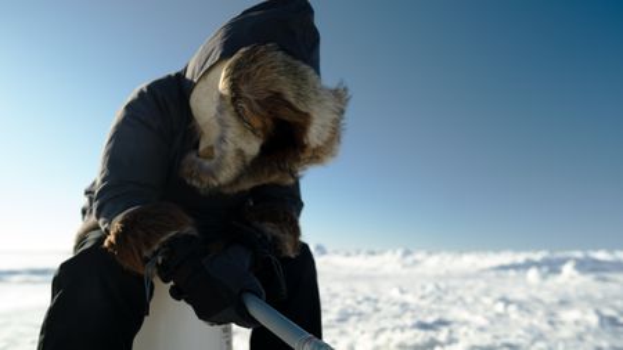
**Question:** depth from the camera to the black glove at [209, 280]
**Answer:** 4 ft or so.

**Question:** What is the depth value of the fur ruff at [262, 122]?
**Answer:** Approximately 4 ft.

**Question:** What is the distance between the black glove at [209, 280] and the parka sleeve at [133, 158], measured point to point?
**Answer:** 1 ft

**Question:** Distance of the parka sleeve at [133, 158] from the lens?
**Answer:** Maybe 4 ft.

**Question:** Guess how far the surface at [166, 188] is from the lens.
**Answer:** About 5 ft from the camera.

